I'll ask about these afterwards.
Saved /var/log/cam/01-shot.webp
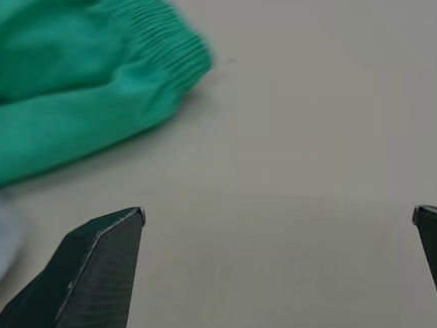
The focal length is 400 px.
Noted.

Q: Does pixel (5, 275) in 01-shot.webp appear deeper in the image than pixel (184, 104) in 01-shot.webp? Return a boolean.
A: False
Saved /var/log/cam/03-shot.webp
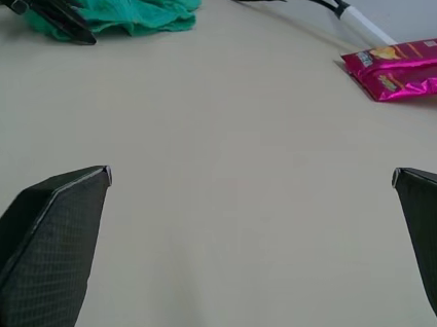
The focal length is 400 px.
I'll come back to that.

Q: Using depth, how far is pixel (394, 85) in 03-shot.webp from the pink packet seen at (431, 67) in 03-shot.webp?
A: ~8.6 cm
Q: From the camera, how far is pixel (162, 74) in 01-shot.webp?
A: ~21.1 cm
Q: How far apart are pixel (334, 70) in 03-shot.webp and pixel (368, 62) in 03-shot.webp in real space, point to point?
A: ~5.4 cm
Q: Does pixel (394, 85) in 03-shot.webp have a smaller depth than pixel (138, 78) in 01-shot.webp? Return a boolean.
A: False
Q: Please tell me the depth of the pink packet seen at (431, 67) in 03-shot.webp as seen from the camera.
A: ~55.3 cm
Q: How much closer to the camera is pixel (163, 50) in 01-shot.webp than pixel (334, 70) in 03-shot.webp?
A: 35.4 cm
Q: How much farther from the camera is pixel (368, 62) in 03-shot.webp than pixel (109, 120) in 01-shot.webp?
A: 37.1 cm
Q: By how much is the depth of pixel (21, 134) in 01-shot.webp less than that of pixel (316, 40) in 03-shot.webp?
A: 47.3 cm
